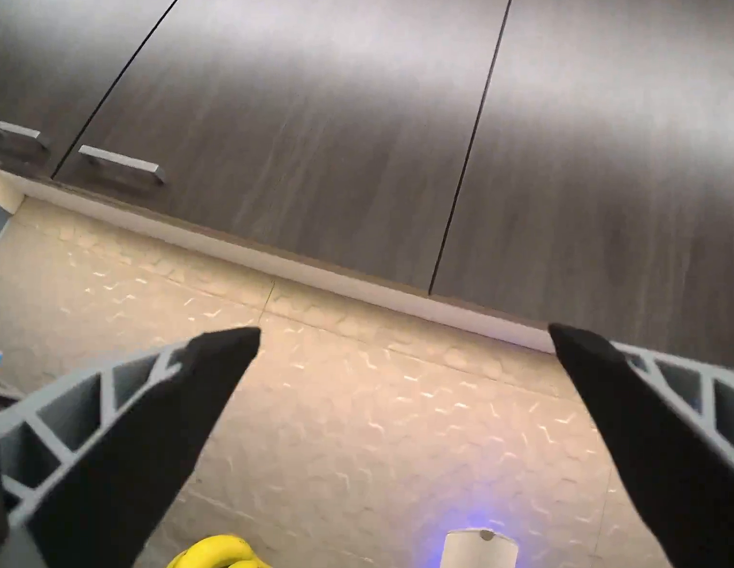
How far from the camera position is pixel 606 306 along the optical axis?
423mm

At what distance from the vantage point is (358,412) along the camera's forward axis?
75.9 centimetres

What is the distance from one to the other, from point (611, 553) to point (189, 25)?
0.966 metres

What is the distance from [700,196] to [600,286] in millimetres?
162

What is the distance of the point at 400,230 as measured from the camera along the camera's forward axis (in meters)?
0.466

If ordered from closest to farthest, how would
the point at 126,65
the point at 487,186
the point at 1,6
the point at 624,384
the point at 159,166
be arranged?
1. the point at 624,384
2. the point at 487,186
3. the point at 159,166
4. the point at 126,65
5. the point at 1,6

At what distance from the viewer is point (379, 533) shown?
703mm

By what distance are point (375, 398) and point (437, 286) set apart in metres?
0.367

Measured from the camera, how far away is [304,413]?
0.767 metres

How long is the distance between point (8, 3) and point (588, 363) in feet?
3.224

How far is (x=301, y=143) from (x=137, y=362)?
457 millimetres

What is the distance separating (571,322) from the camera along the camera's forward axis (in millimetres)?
423

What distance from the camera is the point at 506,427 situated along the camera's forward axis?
2.390ft

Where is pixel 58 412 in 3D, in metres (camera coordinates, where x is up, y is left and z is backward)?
(-0.020, 0.046, -0.070)

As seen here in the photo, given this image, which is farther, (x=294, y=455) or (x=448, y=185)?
(x=294, y=455)

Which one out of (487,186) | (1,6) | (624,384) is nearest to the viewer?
(624,384)

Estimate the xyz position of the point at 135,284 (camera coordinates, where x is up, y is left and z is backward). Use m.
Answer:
(-0.007, 0.425, -0.865)

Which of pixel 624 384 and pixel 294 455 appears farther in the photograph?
pixel 294 455

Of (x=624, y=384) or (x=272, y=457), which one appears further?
(x=272, y=457)

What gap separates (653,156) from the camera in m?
0.465

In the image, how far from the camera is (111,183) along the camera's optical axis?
518mm

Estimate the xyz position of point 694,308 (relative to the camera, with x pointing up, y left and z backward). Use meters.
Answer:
(-0.030, -0.311, -0.413)

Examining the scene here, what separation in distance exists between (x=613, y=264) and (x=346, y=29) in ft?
1.402
